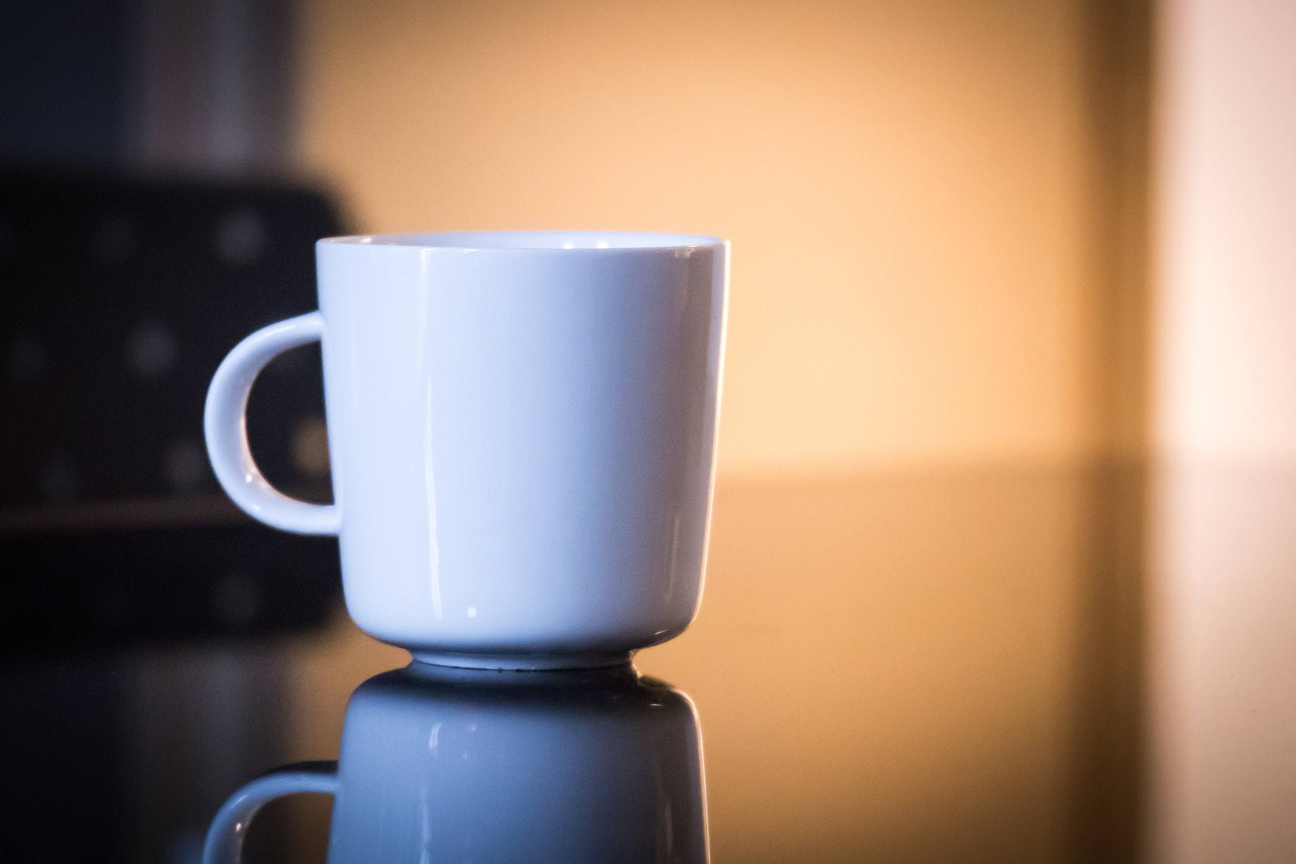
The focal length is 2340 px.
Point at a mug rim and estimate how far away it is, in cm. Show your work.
Pixel: (533, 238)
Opposite edges: (323, 238), (723, 242)
Size in the image = √((723 - 323)² + (242 - 238)²) = 400 px
Physical size ≈ 8.8 cm
Distance = focal length × physical size / size in the image = 2340 × 8.8 / 400 = 51.5 cm
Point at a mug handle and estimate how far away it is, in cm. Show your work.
Pixel: (236, 429)
Opposite edges: (249, 336), (270, 525)
Size in the image = √((270 - 249)² + (525 - 336)²) = 190 px
Physical size ≈ 4.0 cm
Distance = focal length × physical size / size in the image = 2340 × 4.0 / 190 = 49.3 cm
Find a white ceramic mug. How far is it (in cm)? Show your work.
Pixel: (504, 438)
Opposite edges: (209, 407), (710, 457)
Size in the image = √((710 - 209)² + (457 - 407)²) = 503 px
Physical size ≈ 9.9 cm
Distance = focal length × physical size / size in the image = 2340 × 9.9 / 503 = 46.1 cm
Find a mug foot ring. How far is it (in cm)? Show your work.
Pixel: (521, 661)
Opposite edges: (415, 658), (628, 661)
Size in the image = √((628 - 415)² + (661 - 658)²) = 213 px
Physical size ≈ 4.3 cm
Distance = focal length × physical size / size in the image = 2340 × 4.3 / 213 = 47.2 cm
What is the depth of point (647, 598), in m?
0.463
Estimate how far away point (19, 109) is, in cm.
67.8
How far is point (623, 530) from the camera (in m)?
0.458
